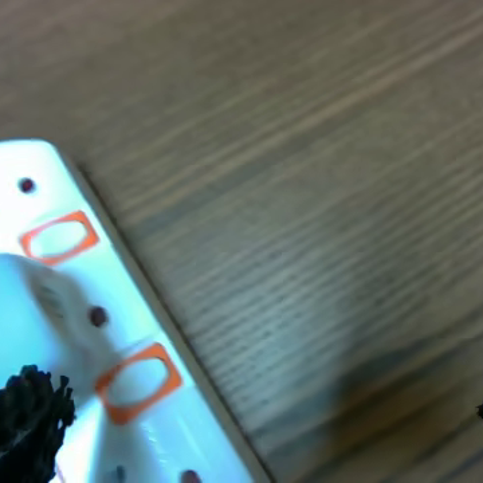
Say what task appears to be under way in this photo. The gripper seems to be working at a panel that looks like a power strip, but the exact task isn't clear.
Which way to the orange-rimmed switches at 133,380 from the tool tip, left or right? Left
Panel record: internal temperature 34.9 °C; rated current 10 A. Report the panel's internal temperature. 34.9 °C
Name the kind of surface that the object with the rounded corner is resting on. A brown wood-grain surface
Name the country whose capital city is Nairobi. Nairobi is the capital of Kenya.
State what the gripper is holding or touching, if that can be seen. No held object can be clearly seen, and it isn't clear whether the gripper is touching anything.
